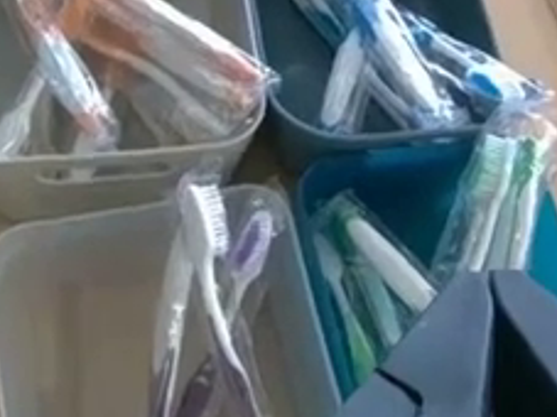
In the real scene, the surface at [550, 302] and the surface at [295, 190] are separated by 12 in, point to point.
In the real scene, the surface at [40, 74] and the surface at [207, 15] are separated by 4 in, point to point.
In the real scene, the surface at [92, 175] and the surface at [212, 165] are separated by 2 in, point to point.
